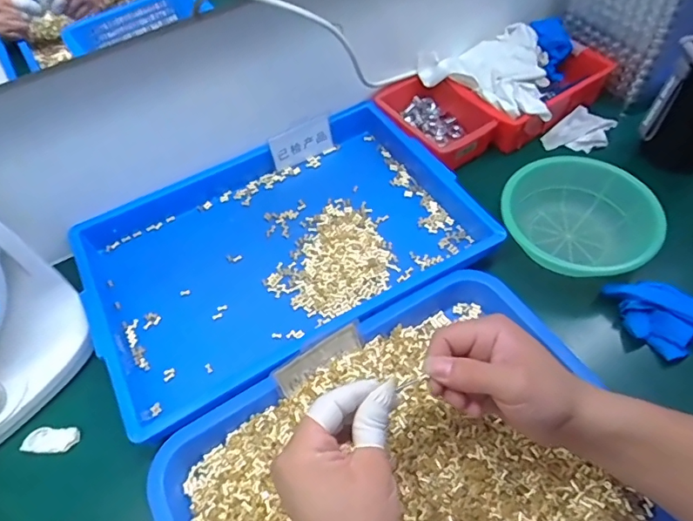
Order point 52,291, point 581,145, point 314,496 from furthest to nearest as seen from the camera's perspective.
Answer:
point 581,145
point 52,291
point 314,496

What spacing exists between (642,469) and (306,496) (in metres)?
0.237

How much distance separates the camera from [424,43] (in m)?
0.964

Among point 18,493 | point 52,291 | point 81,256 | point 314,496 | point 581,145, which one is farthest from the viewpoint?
point 581,145

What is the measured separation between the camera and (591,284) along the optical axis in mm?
514

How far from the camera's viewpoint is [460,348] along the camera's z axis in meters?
0.364

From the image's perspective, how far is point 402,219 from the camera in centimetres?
59.8

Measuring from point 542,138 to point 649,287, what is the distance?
261mm

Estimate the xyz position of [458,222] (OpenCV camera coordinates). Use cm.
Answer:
(13.5, -4.6, 58.6)

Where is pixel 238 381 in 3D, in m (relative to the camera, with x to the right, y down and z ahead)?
(-0.107, 0.120, 0.487)

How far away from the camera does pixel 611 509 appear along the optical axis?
390 millimetres

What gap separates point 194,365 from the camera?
1.665 ft

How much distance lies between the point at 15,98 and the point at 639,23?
0.772 metres

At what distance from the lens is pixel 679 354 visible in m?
0.465

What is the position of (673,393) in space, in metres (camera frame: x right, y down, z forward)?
(0.316, 0.128, 0.470)

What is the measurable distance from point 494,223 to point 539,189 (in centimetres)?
9.5

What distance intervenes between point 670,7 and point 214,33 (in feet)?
1.779

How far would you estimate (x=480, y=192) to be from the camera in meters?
0.687

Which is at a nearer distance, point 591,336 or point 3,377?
point 3,377

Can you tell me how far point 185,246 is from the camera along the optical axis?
602 millimetres

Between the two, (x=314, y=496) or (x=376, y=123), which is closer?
(x=314, y=496)

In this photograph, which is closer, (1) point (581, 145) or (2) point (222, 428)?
(2) point (222, 428)

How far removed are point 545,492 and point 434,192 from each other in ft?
1.153
